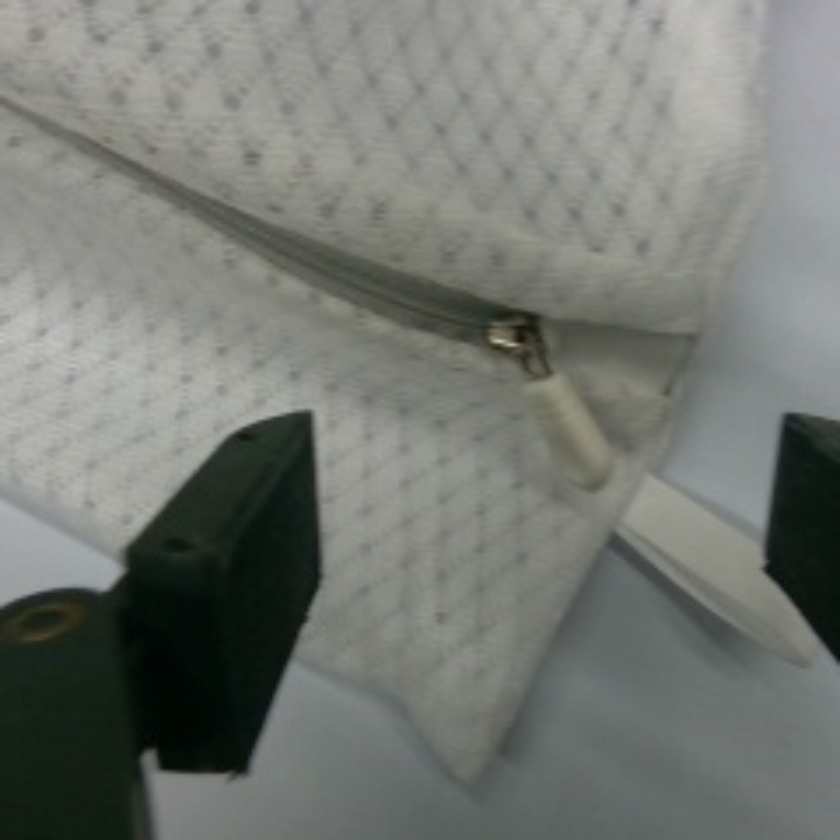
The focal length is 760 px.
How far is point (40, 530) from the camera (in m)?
0.14
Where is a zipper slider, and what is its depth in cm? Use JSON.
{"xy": [579, 446], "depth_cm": 12.6}
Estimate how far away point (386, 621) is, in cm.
13.2
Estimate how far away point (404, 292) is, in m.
0.13
